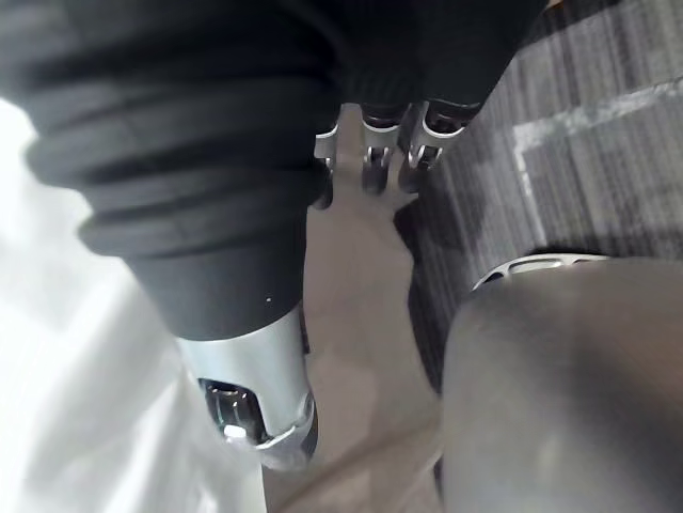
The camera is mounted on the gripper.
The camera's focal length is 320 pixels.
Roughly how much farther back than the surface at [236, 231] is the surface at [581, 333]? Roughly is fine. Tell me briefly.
Close to 2 inches.
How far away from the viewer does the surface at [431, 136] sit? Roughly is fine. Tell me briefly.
About 6 inches from the camera.
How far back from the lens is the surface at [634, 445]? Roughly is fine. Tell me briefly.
4 inches or so.
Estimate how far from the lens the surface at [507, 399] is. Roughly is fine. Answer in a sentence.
Its depth is about 5 inches.
